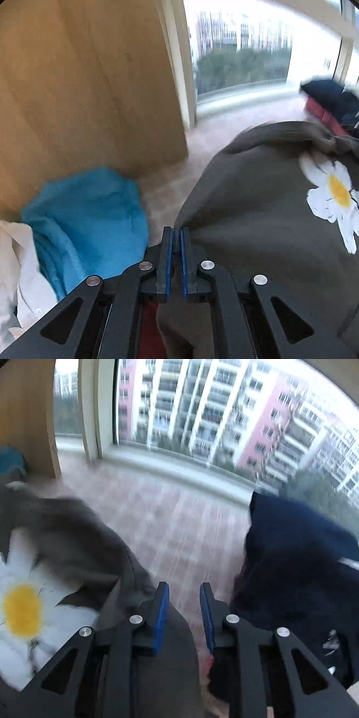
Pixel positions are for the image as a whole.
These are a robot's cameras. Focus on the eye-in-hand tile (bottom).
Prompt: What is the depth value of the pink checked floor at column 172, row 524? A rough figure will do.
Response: Roughly 27 cm

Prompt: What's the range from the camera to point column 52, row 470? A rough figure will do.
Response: Roughly 27 cm

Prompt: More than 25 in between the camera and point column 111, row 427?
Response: No

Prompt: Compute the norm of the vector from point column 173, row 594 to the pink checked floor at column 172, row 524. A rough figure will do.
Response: Roughly 11 cm

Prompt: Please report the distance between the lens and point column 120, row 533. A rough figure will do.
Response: Roughly 24 cm

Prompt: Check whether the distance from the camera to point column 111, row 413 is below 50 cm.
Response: Yes

